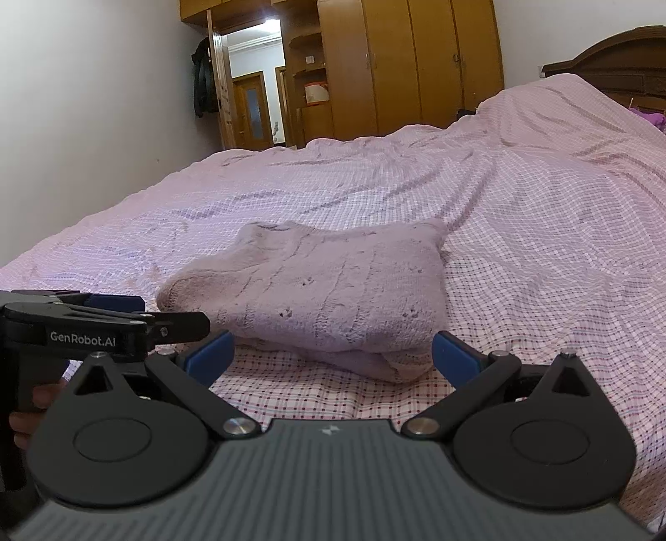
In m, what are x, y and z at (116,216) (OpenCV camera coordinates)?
(-0.640, -0.159, 0.720)

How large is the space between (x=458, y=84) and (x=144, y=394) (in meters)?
2.953

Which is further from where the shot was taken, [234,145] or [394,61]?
[234,145]

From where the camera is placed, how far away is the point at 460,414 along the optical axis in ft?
0.202

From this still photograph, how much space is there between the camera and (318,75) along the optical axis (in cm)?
255.6

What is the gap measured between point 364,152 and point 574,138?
78.9cm

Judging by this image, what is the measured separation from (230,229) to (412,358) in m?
0.401

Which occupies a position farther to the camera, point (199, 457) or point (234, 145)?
point (234, 145)

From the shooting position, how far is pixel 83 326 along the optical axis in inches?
4.83

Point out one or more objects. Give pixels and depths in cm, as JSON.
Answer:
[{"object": "bed", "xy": [541, 217], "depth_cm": 40.2}]

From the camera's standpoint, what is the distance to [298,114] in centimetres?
275.4

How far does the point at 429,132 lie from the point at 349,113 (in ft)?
4.878

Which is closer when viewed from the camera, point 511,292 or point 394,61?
point 511,292

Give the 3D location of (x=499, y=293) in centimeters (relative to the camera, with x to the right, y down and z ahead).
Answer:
(15.3, 2.1, 25.7)

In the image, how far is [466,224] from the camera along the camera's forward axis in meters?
0.400

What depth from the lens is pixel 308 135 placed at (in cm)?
272.1

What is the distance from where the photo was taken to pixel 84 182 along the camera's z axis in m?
1.561

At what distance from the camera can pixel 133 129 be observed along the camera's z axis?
6.321 feet
